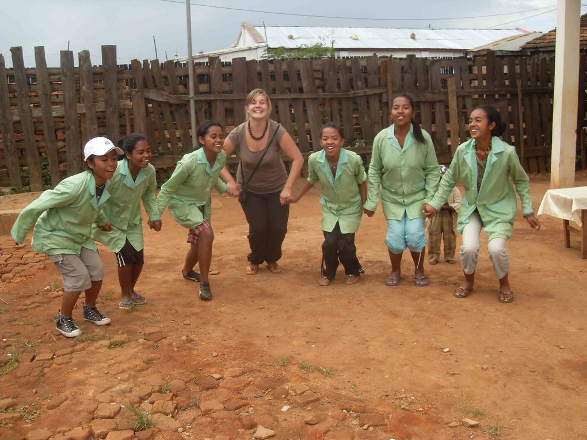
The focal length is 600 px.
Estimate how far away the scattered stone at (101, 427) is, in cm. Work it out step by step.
Opposite edges: (89, 428), (117, 428)
Real size ≈ 14.6 cm
Size in pixels = 117 - 89 = 28 px
Distance from the camera = focal length · real size / size in pixels = 600 · 14.6 / 28 = 312.9 cm
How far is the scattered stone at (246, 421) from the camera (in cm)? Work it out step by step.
Opposite edges: (239, 422), (256, 422)
Real size ≈ 9.4 cm
Size in pixels = 256 - 239 = 17 px
Distance from the camera = focal length · real size / size in pixels = 600 · 9.4 / 17 = 331.8 cm
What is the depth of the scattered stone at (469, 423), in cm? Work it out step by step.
Opposite edges: (461, 420), (479, 425)
Real size ≈ 9.9 cm
Size in pixels = √((479 - 461)² + (425 - 420)²) = 19 px
Distance from the camera = focal length · real size / size in pixels = 600 · 9.9 / 19 = 312.6 cm
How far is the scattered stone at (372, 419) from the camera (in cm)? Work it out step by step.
Opposite edges: (358, 421), (385, 421)
Real size ≈ 14.5 cm
Size in pixels = 385 - 358 = 27 px
Distance from the camera = focal length · real size / size in pixels = 600 · 14.5 / 27 = 322.2 cm
